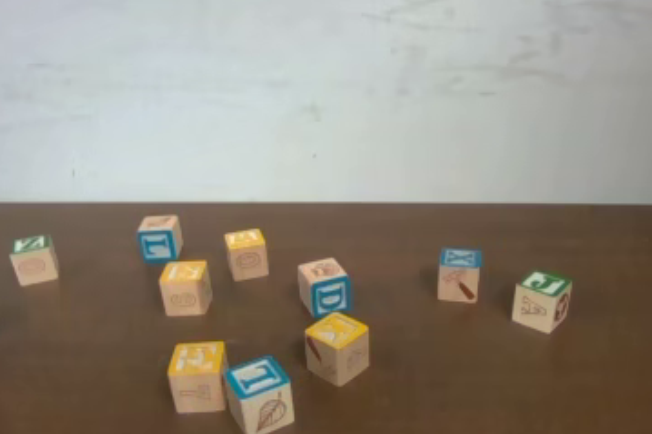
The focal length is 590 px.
how wide would u say the yellow-faced cube at (335,336) is
In inches, please. Tell me briefly.
Answer:
Best guess: 1.6 inches.
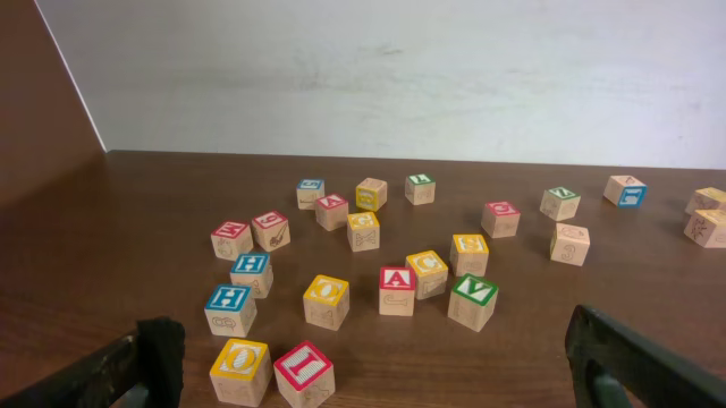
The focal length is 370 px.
how wide would u say the green-bordered cube at (474,292) is
In inches, please. Tell me briefly.
Answer:
Best guess: 1.5 inches.
